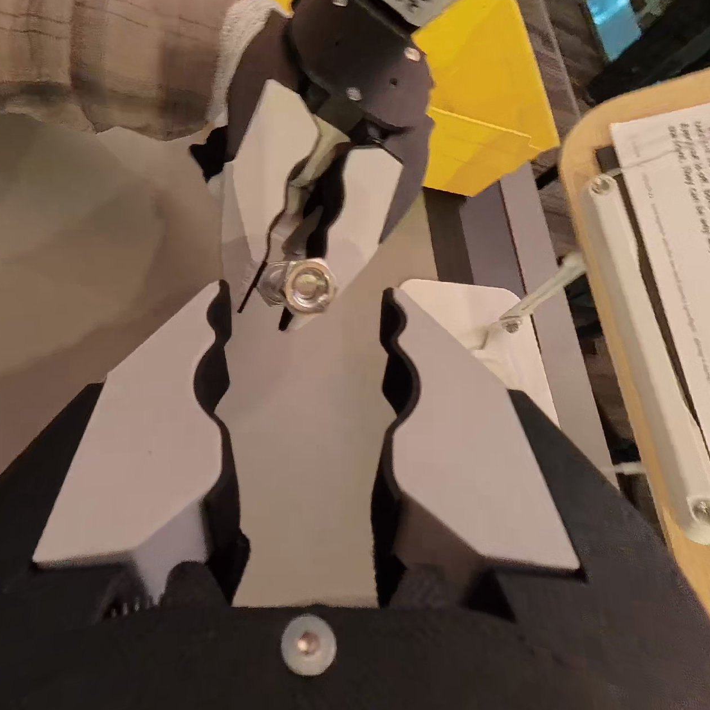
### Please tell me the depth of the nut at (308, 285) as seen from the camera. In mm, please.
Around 140 millimeters

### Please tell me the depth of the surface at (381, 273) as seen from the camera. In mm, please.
Around 425 millimeters

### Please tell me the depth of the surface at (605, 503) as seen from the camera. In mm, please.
Around 76 millimeters

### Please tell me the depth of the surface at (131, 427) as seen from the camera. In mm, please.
Around 78 millimeters

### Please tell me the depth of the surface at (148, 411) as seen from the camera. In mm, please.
Around 82 millimeters

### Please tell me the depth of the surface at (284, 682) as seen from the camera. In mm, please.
Around 48 millimeters

